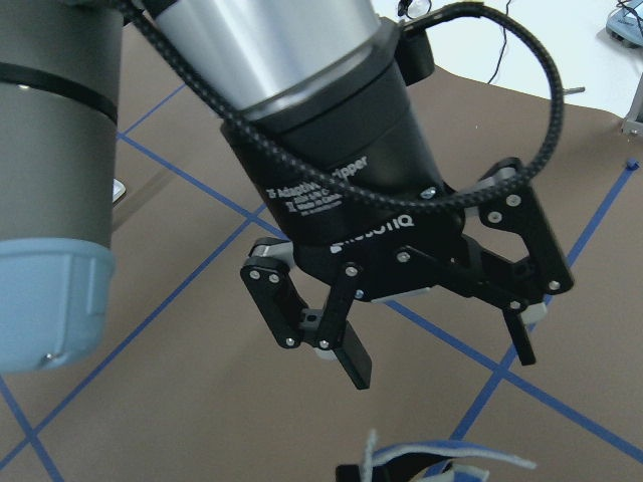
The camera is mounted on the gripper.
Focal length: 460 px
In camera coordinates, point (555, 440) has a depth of 43.4 centimeters.
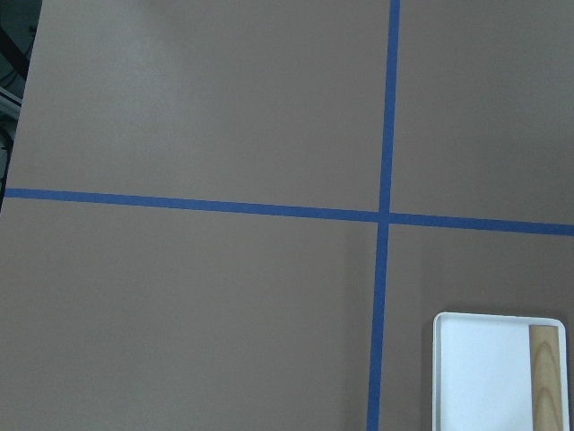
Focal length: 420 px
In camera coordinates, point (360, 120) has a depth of 40.8 centimeters.
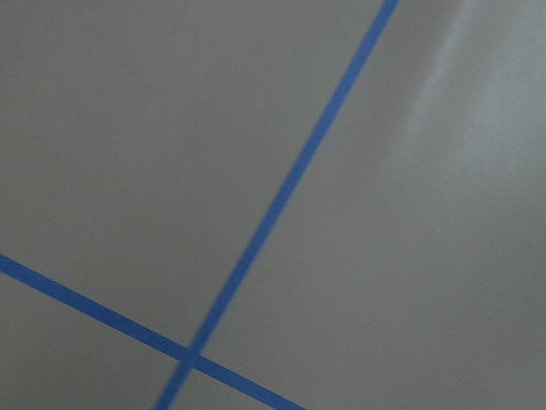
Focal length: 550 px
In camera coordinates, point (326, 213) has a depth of 41.4 centimeters.
